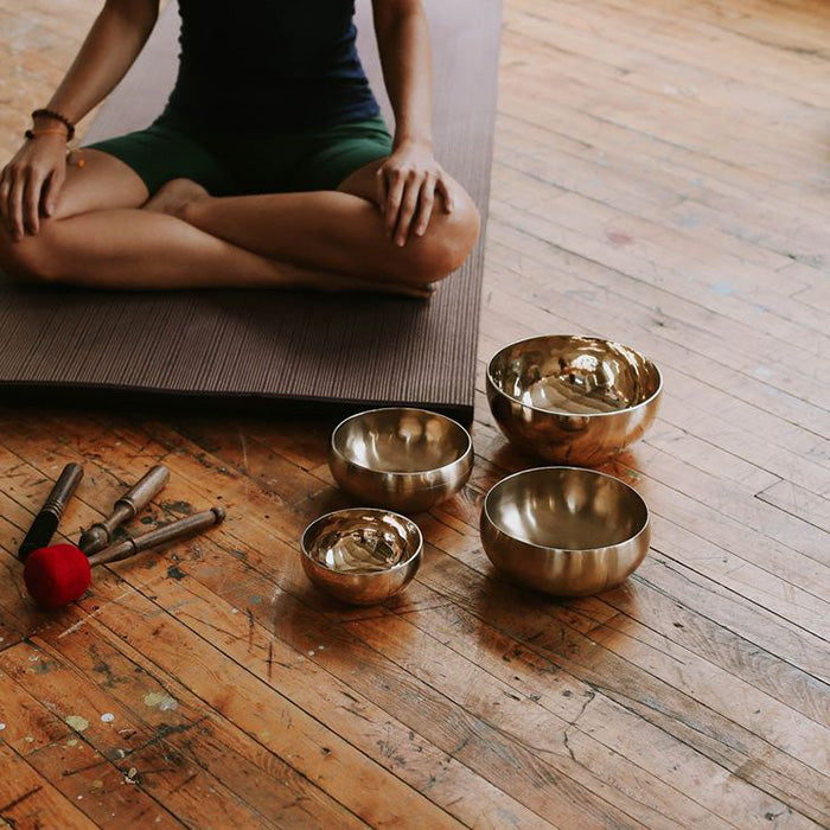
Straight-line distance, the mallet with red felt tip at (75, 567) to pixel (136, 637): 0.3 ft.
The mallet with red felt tip at (75, 567) lies at roughly 6.7 ft from the camera.
Pixel (489, 617) sits 6.9 ft from the camera.
The distance between the lens and pixel (69, 349) is 7.9 ft.
The range from the camera to pixel (404, 141) is 8.1 ft.
Pixel (136, 637) sits 6.7 ft from the camera.
